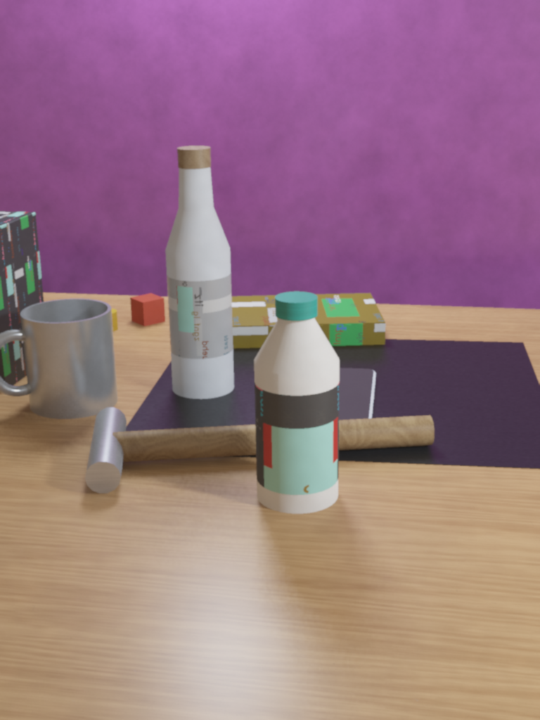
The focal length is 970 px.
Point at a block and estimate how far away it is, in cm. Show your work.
Location: (148, 309)
Opposite edges: (146, 294), (148, 325)
Apparent span = √((148 - 146)² + (325 - 294)²) = 31 px
Physical span ≈ 3.8 cm
Distance = focal length · physical span / apparent span = 970 · 3.8 / 31 = 118.9 cm
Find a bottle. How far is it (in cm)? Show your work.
Location: (199, 285)
Opposite edges: (194, 145), (203, 398)
Apparent span = √((203 - 194)² + (398 - 145)²) = 253 px
Physical span ≈ 23.4 cm
Distance = focal length · physical span / apparent span = 970 · 23.4 / 253 = 89.7 cm
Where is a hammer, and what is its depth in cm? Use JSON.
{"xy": [224, 442], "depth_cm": 77.8}
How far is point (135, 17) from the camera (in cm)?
133.9
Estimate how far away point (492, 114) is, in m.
1.30
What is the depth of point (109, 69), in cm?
136.9
